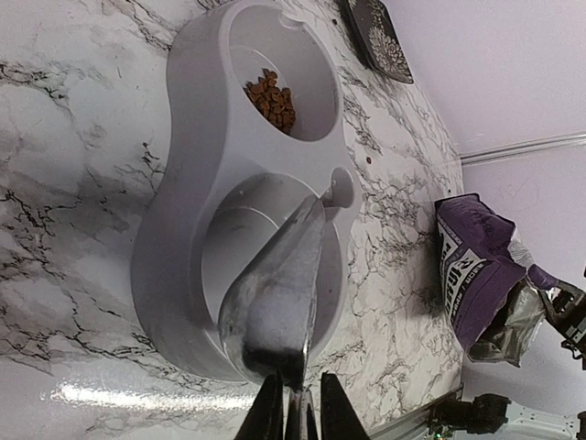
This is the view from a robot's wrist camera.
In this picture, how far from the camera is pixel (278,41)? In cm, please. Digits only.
24.7

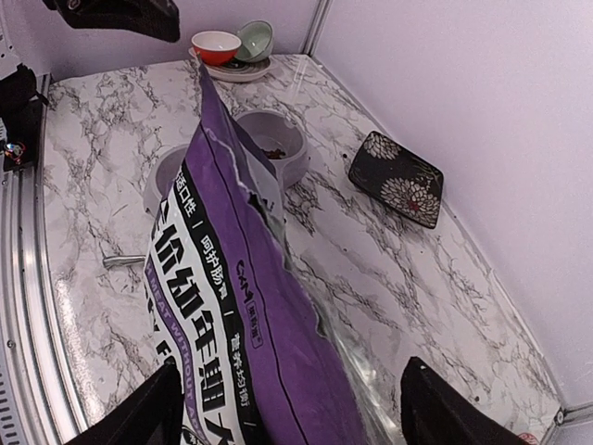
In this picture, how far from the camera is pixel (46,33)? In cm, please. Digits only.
48.7

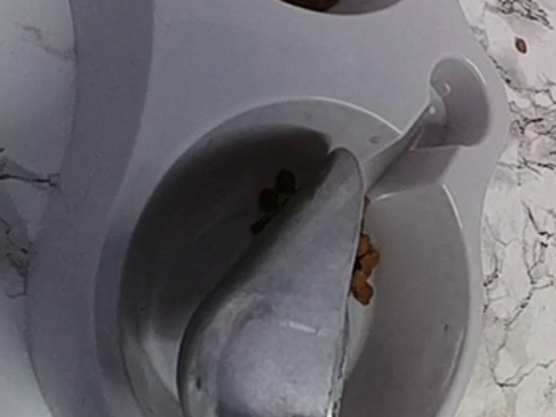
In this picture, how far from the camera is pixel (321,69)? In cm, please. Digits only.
15.8

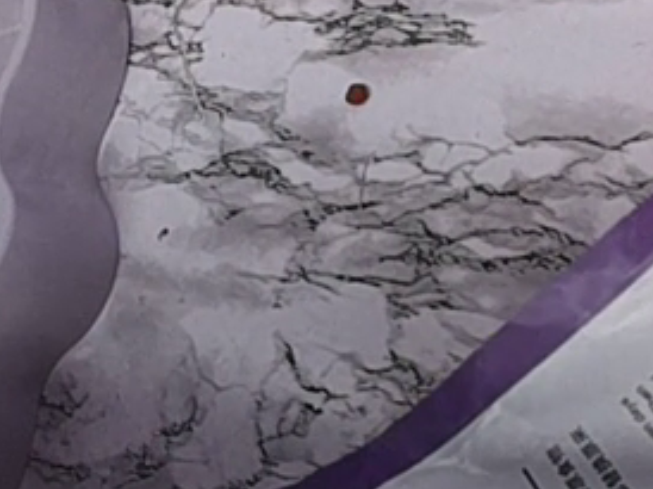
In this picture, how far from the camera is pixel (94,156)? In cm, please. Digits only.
35.2

